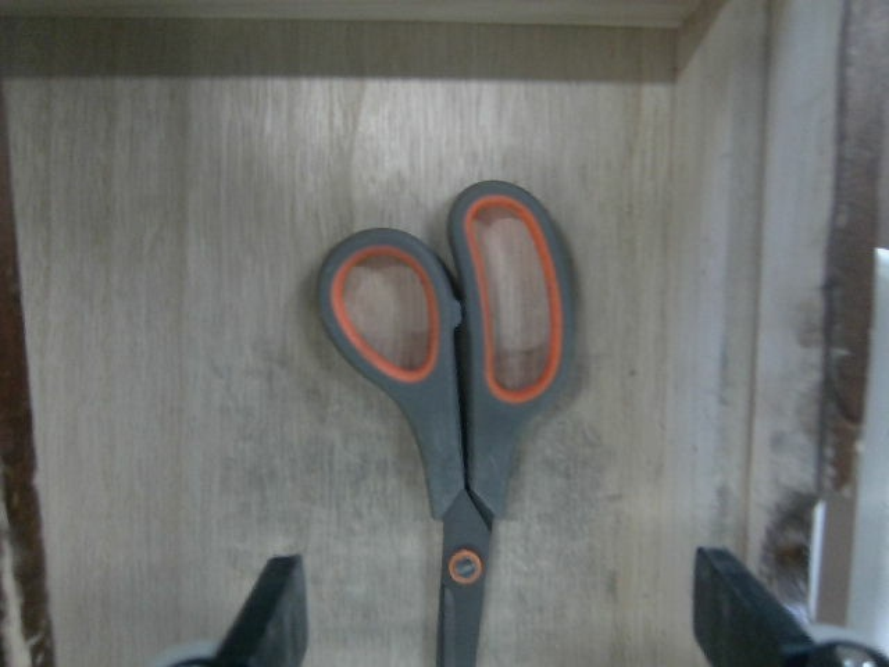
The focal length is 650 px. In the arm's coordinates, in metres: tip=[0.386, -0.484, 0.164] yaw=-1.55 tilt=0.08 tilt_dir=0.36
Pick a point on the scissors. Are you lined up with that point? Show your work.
Scissors: at (461, 395)
Where the gripper would land: (490, 514)
Offset right in the picture ~ -0.008 m
Offset up in the picture ~ 0.038 m
Picture right, in the arm's axes = (cos(yaw), sin(yaw)) = (cos(-1.55), sin(-1.55)) = (0.021, -1.000)
Picture up, in the arm's axes = (-sin(yaw), cos(yaw)) = (1.000, 0.021)
Move = offset right * picture right + offset up * picture up = -0.008 * (0.021, -1.000) + 0.038 * (1.000, 0.021) = (0.038, 0.009) m
New position = tip + move = (0.386, -0.484) + (0.038, 0.009) = (0.424, -0.475) m
Length of the move = sqrt(0.038**2 + 0.009**2) = 0.039 m
Lined up (within 0.02 m)? 0.039 >= 0.02, so no
